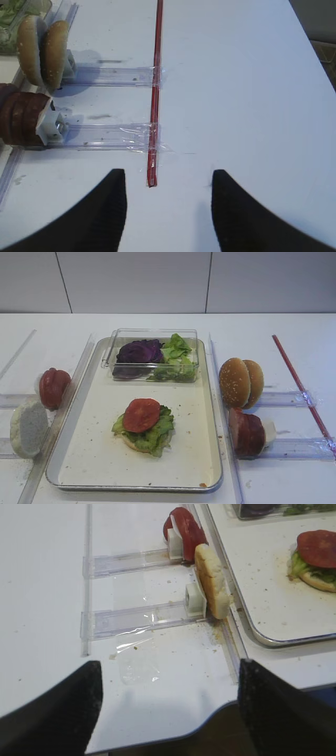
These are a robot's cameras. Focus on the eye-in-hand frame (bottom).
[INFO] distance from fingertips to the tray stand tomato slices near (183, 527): 25.8 centimetres.
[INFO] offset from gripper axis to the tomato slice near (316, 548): 19.1 centimetres to the right, 3.1 centimetres up.
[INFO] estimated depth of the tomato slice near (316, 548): 33.3 centimetres.
